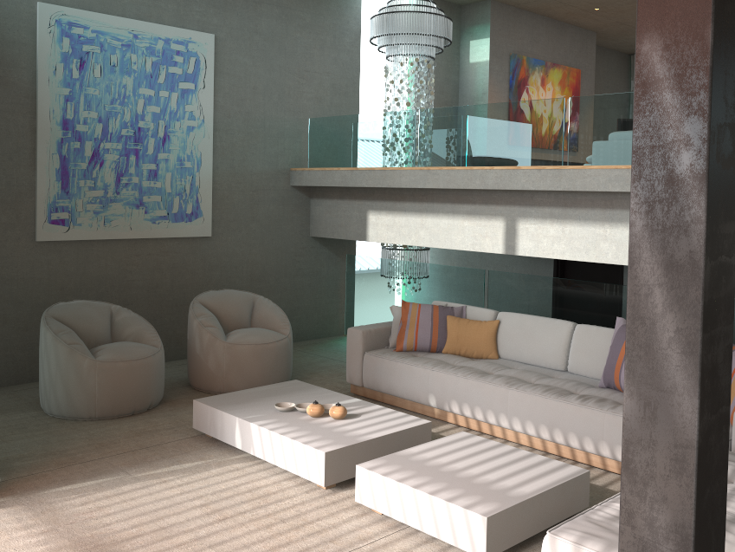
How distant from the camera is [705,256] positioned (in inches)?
44.1

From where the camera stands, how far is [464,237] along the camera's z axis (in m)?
7.11

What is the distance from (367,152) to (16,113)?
3.28 meters

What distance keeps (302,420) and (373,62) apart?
5.65 metres

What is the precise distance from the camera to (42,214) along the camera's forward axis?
6725 millimetres

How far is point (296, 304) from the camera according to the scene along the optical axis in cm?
876

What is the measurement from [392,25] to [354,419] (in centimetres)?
524

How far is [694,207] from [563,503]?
10.6 feet

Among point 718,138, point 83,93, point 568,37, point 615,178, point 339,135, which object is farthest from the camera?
point 568,37

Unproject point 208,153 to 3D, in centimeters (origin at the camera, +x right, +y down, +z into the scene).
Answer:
(-161, -124, 775)

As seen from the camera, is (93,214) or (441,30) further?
(441,30)

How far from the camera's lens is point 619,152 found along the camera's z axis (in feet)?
19.0

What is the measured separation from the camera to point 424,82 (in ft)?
29.7

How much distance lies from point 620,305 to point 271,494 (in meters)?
3.55

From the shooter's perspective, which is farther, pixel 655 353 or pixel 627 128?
pixel 627 128

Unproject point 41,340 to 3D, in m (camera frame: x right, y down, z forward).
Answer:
(-2.44, 0.48, 5.89)

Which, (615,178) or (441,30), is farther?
(441,30)

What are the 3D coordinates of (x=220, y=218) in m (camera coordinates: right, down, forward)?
(-1.52, -0.60, 7.97)

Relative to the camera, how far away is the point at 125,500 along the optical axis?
4374 mm

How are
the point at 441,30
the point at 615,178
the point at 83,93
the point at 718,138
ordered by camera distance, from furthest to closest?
the point at 441,30 → the point at 83,93 → the point at 615,178 → the point at 718,138

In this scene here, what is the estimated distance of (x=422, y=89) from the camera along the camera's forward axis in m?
9.02

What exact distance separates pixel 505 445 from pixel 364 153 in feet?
13.5

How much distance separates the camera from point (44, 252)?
6803mm
